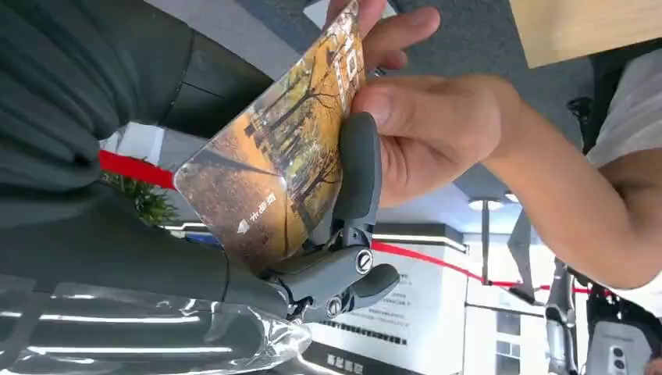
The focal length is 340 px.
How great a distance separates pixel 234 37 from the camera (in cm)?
165.0

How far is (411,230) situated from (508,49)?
393.4 cm

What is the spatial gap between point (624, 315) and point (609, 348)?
0.14m

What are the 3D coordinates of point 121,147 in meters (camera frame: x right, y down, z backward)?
(-1.478, -0.300, -2.357)

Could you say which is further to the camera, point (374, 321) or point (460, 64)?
point (374, 321)

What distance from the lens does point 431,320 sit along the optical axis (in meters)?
4.48

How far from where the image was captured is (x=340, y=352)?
4.91 meters

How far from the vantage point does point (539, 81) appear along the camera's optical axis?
1.58 metres

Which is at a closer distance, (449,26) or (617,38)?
(617,38)

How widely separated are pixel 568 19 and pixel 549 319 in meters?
1.61

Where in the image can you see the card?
(273, 168)

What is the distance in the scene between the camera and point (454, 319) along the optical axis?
4.67m

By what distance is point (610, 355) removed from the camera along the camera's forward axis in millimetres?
1260

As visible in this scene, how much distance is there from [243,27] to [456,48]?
3.187 ft

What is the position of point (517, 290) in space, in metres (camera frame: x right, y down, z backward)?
(1.594, 0.862, -2.881)

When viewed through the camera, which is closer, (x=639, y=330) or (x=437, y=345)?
(x=639, y=330)

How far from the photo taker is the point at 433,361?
4.28 m

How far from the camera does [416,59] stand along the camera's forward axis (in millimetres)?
1582
